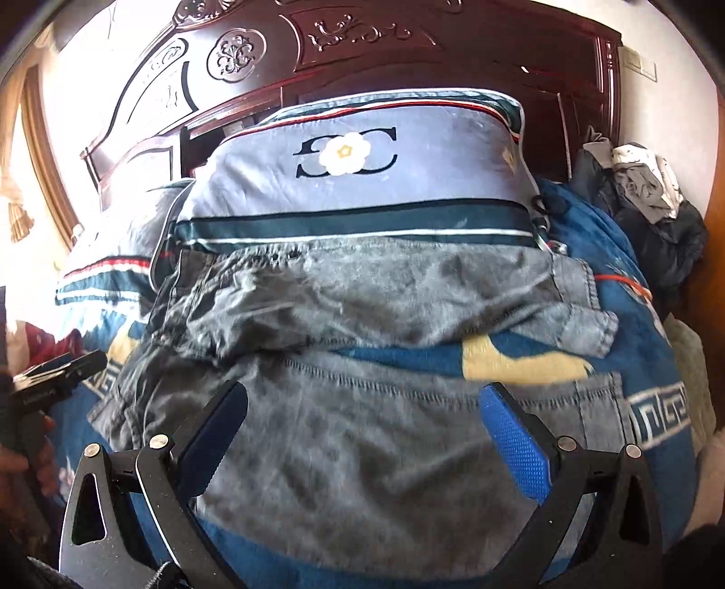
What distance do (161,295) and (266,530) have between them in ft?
1.297

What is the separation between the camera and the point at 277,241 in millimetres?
427

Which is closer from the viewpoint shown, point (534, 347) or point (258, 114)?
point (534, 347)

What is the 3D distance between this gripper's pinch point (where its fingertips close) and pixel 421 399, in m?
0.135

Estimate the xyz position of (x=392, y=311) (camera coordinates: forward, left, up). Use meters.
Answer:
(0.298, -0.034, -0.011)

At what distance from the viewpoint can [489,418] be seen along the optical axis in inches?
3.83

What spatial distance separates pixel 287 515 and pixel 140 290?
18.46 inches

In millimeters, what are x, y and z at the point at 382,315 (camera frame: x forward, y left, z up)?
(293, -23, -14)

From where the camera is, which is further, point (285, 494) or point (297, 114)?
point (297, 114)

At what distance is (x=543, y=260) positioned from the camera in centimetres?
28.3

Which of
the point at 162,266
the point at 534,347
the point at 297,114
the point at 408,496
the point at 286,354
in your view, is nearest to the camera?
the point at 408,496

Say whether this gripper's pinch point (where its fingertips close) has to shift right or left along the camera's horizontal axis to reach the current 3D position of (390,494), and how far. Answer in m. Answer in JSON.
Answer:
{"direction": "right", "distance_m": 0.022}

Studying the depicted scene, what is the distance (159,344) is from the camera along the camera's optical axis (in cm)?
30.6

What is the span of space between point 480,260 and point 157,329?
0.482 m

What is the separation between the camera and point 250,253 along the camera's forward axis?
0.418 metres

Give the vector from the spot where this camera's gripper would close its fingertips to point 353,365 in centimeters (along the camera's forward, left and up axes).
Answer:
(15.2, 0.8, -2.9)

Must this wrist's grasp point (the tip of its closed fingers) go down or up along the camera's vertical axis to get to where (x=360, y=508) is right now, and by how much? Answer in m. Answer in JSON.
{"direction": "down", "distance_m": 0.125}

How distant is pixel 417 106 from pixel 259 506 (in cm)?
58.9

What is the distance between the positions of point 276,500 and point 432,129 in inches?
20.25

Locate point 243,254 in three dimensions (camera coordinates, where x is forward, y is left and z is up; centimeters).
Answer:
(42.3, 19.2, 7.6)

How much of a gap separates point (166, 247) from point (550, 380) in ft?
2.032

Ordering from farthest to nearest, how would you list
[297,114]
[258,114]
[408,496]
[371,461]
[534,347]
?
[258,114] → [297,114] → [534,347] → [371,461] → [408,496]

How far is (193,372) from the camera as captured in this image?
0.941 feet

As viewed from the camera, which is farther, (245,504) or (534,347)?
(534,347)

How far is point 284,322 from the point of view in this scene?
28.5 centimetres

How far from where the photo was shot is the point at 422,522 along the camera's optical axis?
0.154 m

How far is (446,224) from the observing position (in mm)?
345
